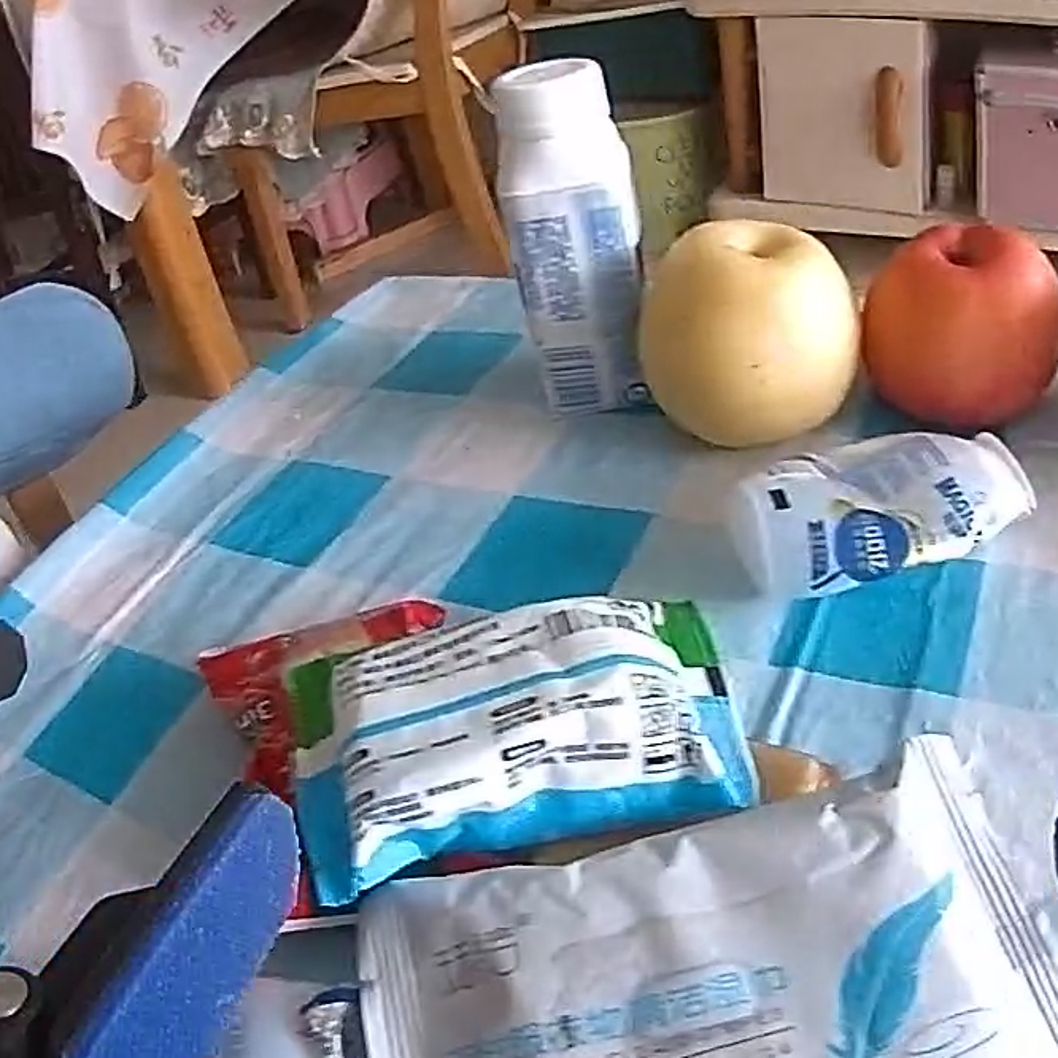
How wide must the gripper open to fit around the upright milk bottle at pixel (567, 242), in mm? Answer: Best guess: 48 mm.
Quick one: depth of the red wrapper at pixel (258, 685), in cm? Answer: Close to 24.9 cm.
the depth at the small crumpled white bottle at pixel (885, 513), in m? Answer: I'd say 0.275 m.
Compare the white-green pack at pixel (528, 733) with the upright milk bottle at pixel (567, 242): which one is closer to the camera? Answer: The white-green pack is closer.
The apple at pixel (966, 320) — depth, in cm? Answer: Depth: 30.9 cm.
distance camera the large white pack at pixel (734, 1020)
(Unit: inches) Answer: I'd estimate 6.5 in.
